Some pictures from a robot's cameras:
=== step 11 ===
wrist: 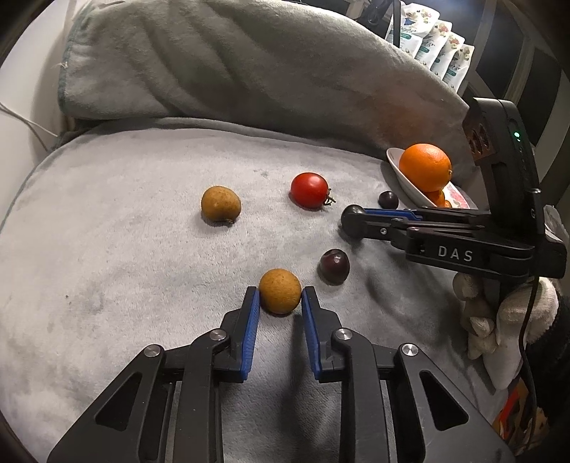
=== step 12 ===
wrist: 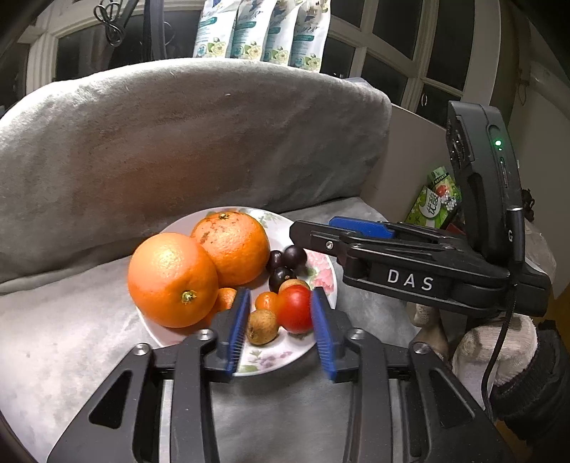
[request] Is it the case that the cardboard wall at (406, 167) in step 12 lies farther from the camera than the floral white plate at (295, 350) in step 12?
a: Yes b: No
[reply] a
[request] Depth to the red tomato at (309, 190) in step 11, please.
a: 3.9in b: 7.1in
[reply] b
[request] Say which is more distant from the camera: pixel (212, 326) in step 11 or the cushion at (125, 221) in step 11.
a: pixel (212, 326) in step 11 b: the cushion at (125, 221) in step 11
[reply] b
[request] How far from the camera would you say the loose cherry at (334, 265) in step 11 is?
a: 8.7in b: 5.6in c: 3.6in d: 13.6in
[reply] b
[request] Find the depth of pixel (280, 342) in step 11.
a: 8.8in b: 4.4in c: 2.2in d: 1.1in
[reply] b
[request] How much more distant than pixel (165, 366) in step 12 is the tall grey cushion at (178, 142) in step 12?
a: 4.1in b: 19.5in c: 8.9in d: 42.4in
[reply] a
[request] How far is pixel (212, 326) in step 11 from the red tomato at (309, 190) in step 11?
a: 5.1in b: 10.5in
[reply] a
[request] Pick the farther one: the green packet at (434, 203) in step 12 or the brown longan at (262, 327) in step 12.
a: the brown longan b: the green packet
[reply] b
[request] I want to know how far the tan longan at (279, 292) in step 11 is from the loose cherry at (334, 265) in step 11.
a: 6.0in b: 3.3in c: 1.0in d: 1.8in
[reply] d
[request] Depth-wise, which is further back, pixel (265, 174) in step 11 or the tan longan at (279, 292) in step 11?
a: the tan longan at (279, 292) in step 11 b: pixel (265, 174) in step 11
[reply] b
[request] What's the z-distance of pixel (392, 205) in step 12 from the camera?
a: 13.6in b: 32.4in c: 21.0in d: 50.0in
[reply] c
